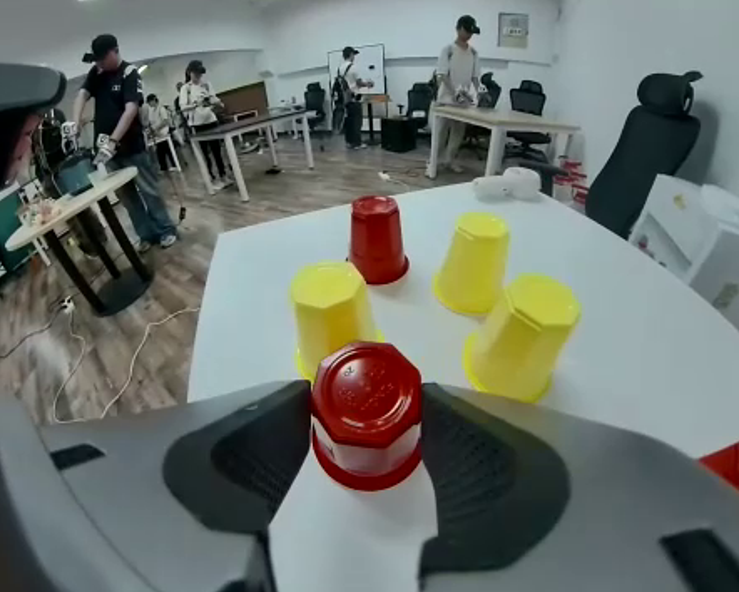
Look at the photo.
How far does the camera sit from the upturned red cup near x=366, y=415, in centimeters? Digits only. 9.3
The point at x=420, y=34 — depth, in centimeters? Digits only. 283.3
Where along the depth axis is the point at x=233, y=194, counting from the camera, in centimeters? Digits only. 257.8
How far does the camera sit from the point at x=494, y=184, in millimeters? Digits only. 395
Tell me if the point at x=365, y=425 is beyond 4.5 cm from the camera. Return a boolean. True
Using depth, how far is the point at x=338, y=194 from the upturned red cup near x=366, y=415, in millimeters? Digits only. 2474
